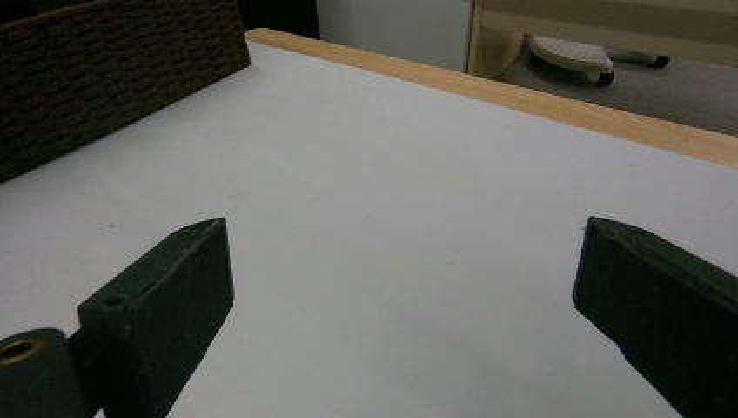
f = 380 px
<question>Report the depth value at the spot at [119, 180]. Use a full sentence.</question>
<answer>The z-distance from the camera to the spot at [119, 180] is 36.3 centimeters.</answer>
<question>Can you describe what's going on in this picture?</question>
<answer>Two dark green gripper jaws are spread apart over a mostly empty white tabletop with a light wood edge. A dark brown woven basket sits at the upper left. Beyond the table there's a grey floor with part of a wheeled base showing.</answer>
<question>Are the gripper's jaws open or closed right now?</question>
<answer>The jaws are open, with a wide gap between them.</answer>
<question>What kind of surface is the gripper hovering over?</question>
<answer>A white tabletop with wood edging</answer>
